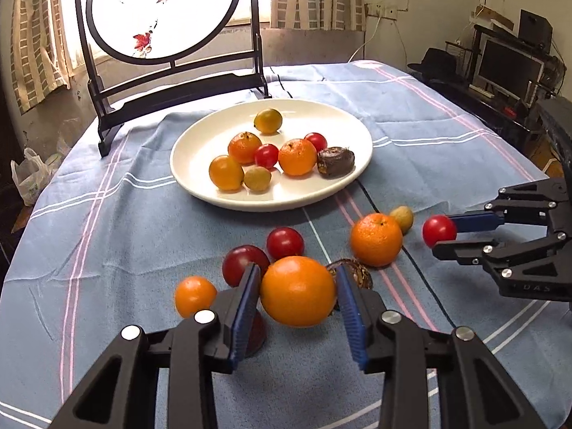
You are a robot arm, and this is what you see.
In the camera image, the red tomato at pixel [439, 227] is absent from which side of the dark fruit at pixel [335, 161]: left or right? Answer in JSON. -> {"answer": "left"}
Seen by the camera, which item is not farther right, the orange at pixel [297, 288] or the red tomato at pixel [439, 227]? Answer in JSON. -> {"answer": "the orange"}
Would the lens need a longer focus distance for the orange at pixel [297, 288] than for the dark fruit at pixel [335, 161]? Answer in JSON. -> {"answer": "no"}
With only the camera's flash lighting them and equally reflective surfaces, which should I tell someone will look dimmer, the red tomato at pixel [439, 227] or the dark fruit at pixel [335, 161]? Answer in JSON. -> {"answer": "the dark fruit"}
